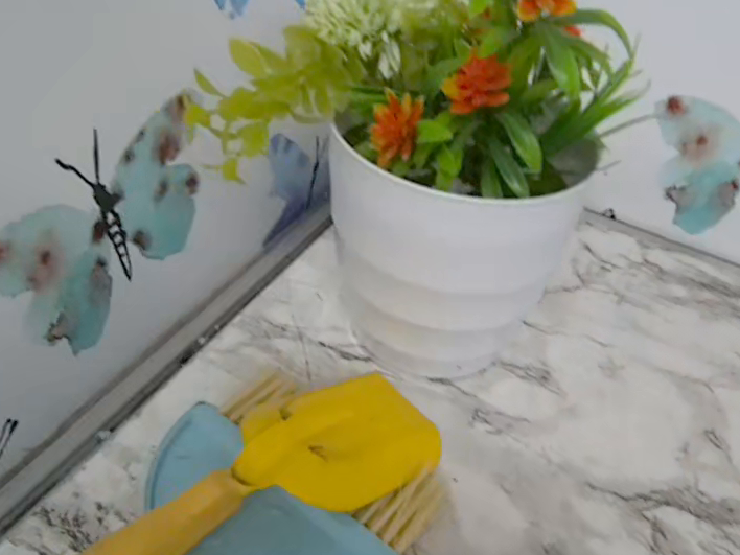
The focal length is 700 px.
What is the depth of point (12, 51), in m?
0.299
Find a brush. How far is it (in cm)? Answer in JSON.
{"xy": [315, 454], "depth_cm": 29.7}
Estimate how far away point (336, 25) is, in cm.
29.9
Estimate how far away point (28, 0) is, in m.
0.297
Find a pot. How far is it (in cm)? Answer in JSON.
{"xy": [441, 274], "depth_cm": 30.8}
